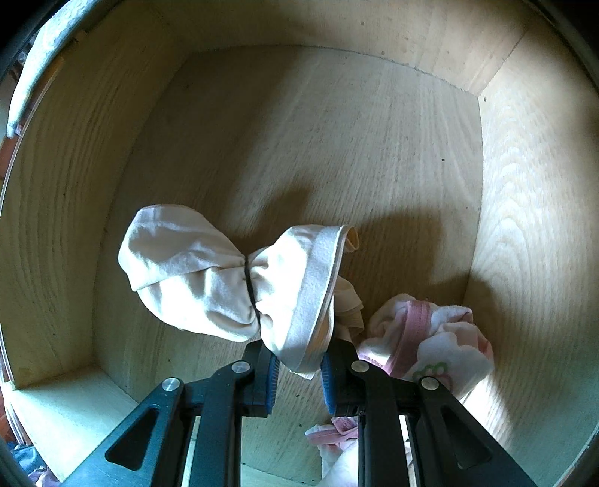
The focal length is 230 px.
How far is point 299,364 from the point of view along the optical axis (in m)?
0.085

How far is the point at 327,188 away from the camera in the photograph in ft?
1.236

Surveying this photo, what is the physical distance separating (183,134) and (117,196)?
9.41 inches

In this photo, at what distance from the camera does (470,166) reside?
344 mm

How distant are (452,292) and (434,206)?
15.8 cm

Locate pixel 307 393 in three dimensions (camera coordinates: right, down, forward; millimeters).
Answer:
(13, 242, 378)

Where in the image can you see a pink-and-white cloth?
(431, 337)

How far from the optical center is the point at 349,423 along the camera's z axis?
0.316 metres

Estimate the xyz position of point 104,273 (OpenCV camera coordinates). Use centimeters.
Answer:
(-51.2, 2.9, 44.2)

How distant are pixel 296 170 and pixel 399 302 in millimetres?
277

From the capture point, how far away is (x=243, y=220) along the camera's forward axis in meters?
0.390

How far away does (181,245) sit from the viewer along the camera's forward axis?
9.4 cm

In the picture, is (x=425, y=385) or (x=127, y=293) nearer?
(x=425, y=385)

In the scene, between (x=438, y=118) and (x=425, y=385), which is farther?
(x=438, y=118)

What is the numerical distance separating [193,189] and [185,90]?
0.335m

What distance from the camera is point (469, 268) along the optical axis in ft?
1.127

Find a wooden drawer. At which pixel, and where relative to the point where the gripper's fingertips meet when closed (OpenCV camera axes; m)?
[318,142], offset (0.033, -0.254, 0.252)

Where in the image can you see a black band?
(250, 285)

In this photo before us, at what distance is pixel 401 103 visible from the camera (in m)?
0.364
